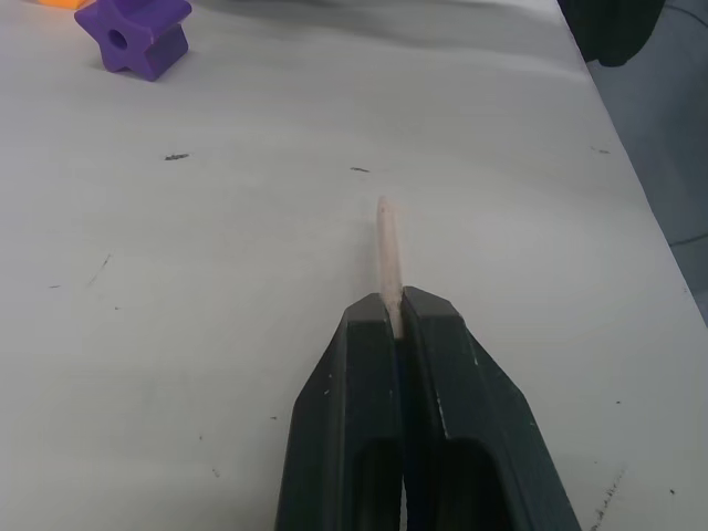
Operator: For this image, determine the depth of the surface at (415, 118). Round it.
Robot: 17 cm from the camera.
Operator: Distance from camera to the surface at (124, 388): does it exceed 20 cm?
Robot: no
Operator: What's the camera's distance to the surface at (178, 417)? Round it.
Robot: 10 cm from the camera.
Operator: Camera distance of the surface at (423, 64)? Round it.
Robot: That's 20 cm.
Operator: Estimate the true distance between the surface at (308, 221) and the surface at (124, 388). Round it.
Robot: Roughly 7 cm.
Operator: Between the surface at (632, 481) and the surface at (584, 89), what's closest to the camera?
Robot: Looks like the surface at (632, 481).
